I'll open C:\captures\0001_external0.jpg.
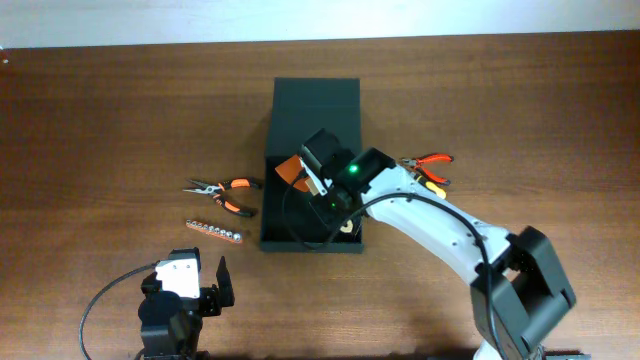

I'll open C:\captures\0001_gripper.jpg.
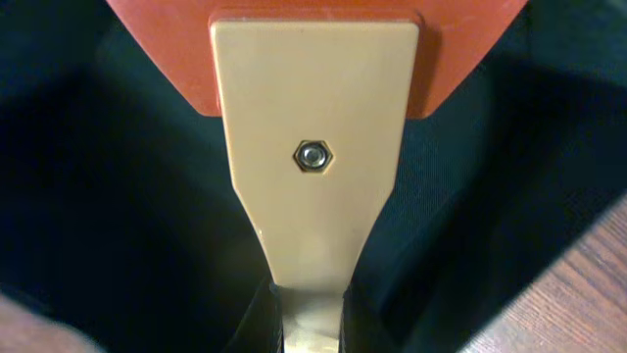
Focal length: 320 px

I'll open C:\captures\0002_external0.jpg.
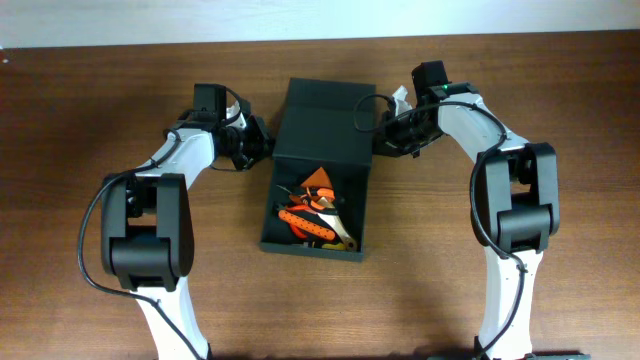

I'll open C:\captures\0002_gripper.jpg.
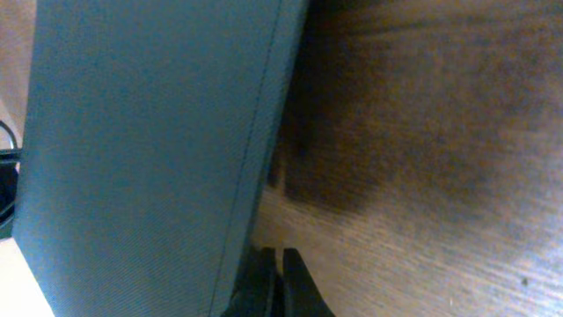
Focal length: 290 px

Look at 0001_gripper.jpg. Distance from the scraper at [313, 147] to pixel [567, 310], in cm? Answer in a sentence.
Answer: In the real scene, pixel [567, 310] and the scraper at [313, 147] are separated by 21.9 cm, point to point.
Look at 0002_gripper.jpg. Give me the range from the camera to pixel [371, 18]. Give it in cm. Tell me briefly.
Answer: Along the camera's viewing axis, pixel [371, 18] is 7.3 cm out.
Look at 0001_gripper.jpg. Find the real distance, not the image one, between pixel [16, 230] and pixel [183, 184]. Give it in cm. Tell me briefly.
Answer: The distance from pixel [16, 230] to pixel [183, 184] is 7.0 cm.
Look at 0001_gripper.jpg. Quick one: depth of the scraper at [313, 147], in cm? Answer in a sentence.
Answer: The camera sees the scraper at [313, 147] at a depth of 5.9 cm.
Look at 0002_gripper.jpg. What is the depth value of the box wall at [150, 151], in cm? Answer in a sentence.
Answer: The box wall at [150, 151] has a depth from the camera of 9.8 cm.
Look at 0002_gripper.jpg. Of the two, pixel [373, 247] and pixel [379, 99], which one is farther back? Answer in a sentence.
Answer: Looking at pixel [373, 247] and pixel [379, 99], the one further back is pixel [373, 247].
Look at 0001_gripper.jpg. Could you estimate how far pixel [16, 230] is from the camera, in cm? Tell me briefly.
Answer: Looking through the camera, pixel [16, 230] is about 12.5 cm away.
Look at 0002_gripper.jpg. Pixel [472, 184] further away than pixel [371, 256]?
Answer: No
